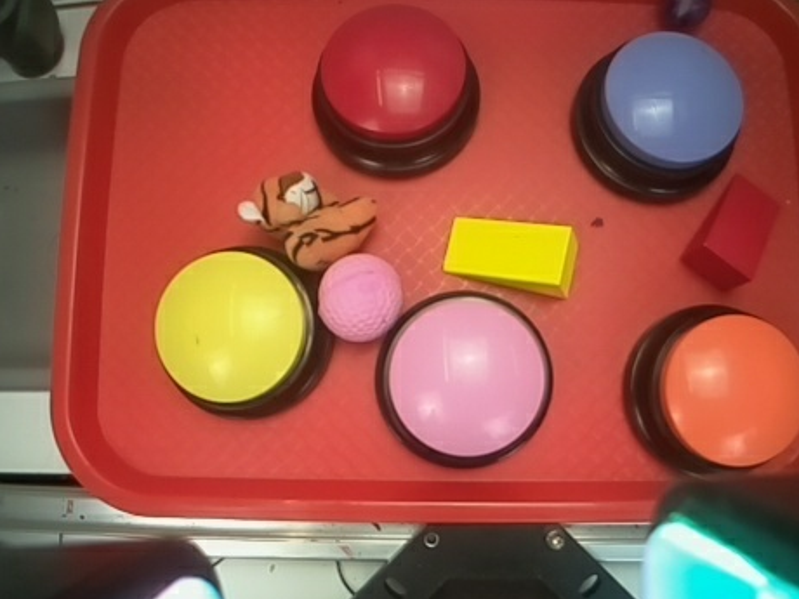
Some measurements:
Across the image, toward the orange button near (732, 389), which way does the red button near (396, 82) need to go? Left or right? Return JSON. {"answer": "right"}
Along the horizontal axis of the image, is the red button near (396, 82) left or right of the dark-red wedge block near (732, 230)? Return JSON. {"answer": "left"}
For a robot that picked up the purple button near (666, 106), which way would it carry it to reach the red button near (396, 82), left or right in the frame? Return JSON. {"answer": "left"}
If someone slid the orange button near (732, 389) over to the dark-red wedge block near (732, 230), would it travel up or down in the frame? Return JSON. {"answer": "up"}
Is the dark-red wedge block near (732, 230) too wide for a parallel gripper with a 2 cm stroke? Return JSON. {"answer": true}
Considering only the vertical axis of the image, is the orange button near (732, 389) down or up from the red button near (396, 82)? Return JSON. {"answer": "down"}
